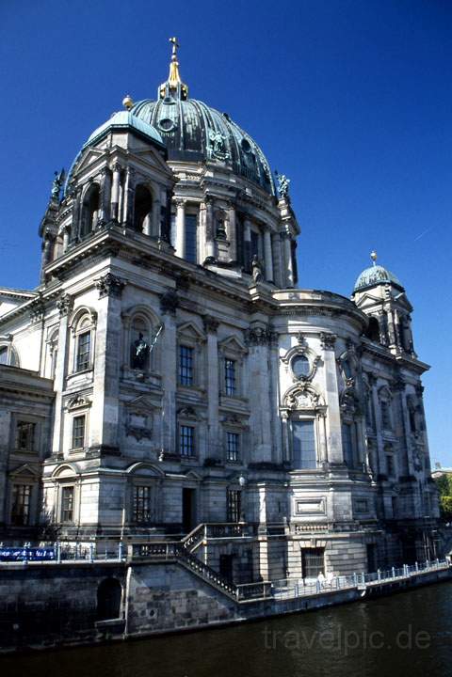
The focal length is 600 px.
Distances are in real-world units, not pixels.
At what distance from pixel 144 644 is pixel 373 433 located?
3344 cm

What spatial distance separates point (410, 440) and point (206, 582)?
113ft

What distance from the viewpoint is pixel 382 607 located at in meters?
32.4

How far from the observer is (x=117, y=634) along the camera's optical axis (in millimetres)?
24344

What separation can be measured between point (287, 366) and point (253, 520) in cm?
1102

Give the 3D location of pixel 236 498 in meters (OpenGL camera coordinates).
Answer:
(0.69, -10.19, -38.25)

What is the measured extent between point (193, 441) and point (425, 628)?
16.1 metres

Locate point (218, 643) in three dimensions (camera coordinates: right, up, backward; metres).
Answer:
(-0.28, -12.16, -23.97)

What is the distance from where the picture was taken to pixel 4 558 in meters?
23.3

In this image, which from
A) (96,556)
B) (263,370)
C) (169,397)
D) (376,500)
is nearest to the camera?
(96,556)

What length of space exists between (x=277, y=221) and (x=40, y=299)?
24749 millimetres

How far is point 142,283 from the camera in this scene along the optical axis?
35.2 m

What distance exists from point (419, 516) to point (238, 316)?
26.3 metres

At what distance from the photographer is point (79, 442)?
3312cm

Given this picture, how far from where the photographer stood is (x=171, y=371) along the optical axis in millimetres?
35594

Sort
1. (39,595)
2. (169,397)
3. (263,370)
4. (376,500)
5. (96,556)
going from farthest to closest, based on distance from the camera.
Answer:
(376,500) > (263,370) > (169,397) > (96,556) > (39,595)

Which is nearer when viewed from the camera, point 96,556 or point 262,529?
point 96,556

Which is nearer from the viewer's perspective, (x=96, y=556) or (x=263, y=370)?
(x=96, y=556)

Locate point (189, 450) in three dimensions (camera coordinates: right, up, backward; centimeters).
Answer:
(-219, -679, -3638)

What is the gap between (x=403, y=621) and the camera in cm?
2864

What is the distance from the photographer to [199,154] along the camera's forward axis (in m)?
53.1

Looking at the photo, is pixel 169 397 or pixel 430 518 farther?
pixel 430 518

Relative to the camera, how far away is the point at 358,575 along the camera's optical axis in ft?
121
